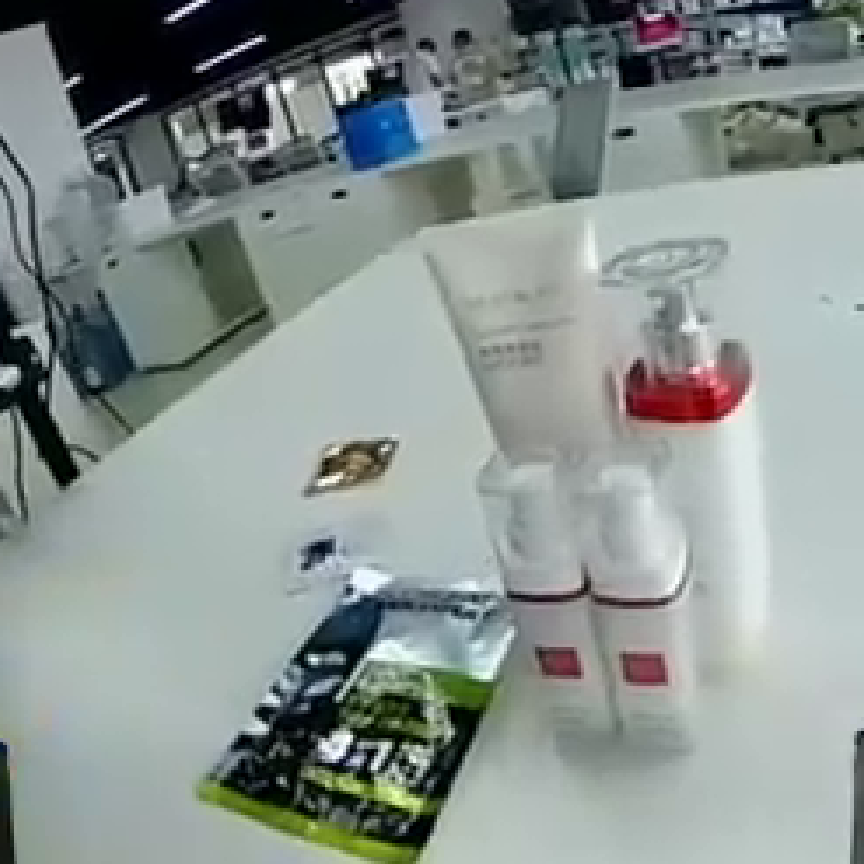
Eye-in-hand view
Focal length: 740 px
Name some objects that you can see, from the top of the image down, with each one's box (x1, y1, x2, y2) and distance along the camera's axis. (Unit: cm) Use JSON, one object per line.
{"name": "black computer monitor", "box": [217, 87, 273, 133], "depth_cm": 534.3}
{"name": "blue box", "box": [343, 98, 420, 171], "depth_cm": 282.3}
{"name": "white squeeze tube", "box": [423, 210, 616, 462], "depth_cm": 23.9}
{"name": "white red pump bottle", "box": [602, 238, 770, 672], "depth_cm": 21.7}
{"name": "gold foil packet", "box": [304, 437, 399, 497], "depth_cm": 53.9}
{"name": "small white bottle", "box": [479, 455, 616, 738], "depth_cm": 22.1}
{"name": "small white bottle", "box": [588, 462, 696, 749], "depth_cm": 20.5}

